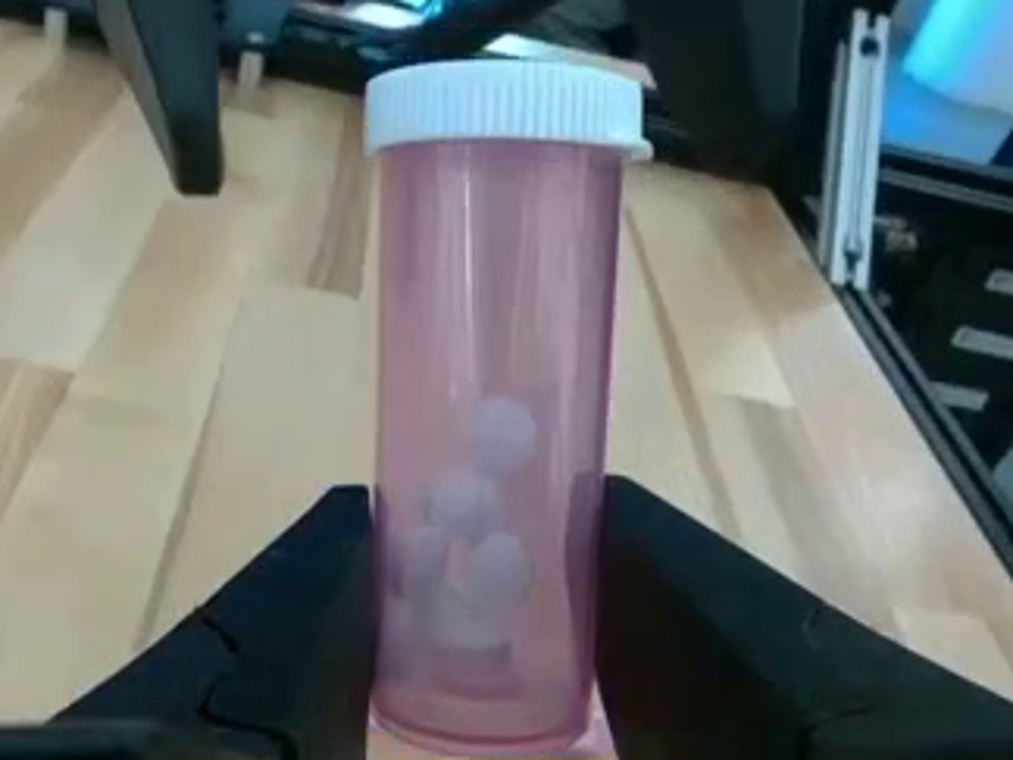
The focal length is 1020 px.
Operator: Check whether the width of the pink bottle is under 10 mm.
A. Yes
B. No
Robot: B. No
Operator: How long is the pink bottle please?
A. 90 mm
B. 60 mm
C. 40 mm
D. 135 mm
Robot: B. 60 mm
